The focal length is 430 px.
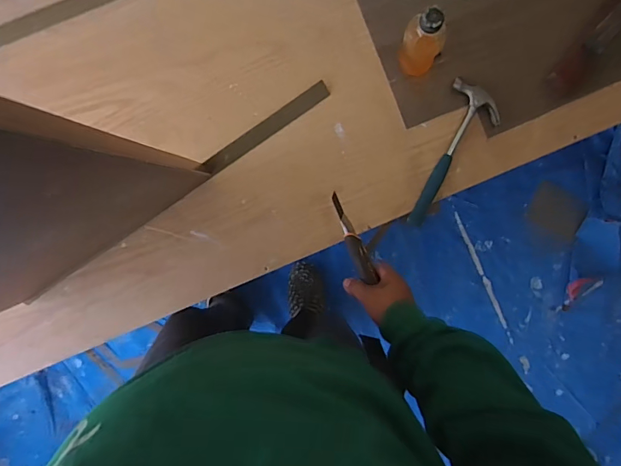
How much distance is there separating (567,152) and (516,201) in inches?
8.40

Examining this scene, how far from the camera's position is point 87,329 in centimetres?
73.0

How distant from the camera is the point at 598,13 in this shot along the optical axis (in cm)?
67.4

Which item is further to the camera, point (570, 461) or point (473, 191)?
point (473, 191)

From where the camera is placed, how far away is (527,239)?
130.2 centimetres

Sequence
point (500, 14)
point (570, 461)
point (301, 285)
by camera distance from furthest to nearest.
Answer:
1. point (301, 285)
2. point (500, 14)
3. point (570, 461)

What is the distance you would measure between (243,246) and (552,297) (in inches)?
42.11

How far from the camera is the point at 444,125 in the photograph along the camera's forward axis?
2.340 ft

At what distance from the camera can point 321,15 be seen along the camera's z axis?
2.326ft

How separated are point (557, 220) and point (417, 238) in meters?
0.46

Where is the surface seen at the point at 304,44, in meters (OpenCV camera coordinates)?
(-0.007, -0.303, 0.709)

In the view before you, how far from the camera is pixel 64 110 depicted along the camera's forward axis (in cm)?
71.2

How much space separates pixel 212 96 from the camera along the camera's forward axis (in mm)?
715

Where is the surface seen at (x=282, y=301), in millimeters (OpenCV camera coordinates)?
(-78, 203, 1296)

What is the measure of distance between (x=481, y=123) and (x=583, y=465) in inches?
22.51

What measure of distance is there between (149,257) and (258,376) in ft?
1.51

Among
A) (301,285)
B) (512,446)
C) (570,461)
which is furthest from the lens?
(301,285)

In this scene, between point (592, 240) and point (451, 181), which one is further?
point (592, 240)

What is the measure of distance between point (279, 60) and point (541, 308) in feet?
3.64

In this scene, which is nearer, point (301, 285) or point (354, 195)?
point (354, 195)

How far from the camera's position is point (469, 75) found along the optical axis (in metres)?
0.71

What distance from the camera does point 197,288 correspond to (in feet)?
2.41

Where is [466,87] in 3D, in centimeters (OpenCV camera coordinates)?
(25.5, -23.7, 68.6)
